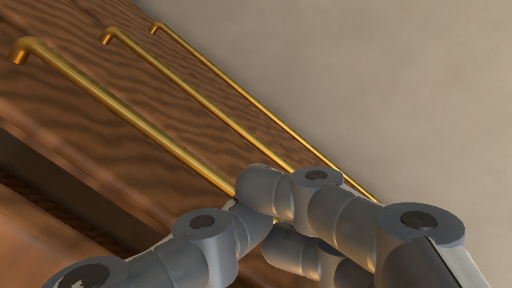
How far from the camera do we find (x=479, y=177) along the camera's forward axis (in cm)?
106.2

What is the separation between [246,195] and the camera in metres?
0.109

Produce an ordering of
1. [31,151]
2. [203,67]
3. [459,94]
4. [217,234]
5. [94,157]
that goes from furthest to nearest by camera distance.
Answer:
[31,151], [459,94], [203,67], [94,157], [217,234]

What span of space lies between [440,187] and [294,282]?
864 mm

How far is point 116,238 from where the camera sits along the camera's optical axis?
1.214 meters

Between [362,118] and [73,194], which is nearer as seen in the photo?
[362,118]

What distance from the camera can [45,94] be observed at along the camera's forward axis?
14.02 inches

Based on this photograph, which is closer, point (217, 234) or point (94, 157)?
point (217, 234)

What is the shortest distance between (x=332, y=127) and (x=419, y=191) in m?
0.365

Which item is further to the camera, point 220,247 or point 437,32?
point 437,32

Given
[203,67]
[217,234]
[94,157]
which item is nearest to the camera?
[217,234]

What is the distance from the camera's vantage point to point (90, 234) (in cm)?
116.1

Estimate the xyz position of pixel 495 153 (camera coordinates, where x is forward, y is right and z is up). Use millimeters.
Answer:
(1030, 729, -29)

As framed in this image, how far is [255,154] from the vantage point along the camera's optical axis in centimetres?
64.3

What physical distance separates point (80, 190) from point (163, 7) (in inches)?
26.36

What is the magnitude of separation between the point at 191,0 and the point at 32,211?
0.778 meters

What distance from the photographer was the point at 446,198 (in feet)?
3.592

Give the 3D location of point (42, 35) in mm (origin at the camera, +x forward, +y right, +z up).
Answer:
(444, -280, 142)

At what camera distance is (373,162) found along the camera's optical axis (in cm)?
105.9

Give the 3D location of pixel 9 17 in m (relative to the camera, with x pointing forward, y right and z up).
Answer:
(0.434, -0.316, 0.162)

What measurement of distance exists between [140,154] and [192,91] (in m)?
0.173

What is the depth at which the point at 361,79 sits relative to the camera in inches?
37.98

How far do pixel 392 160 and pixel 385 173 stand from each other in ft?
0.157
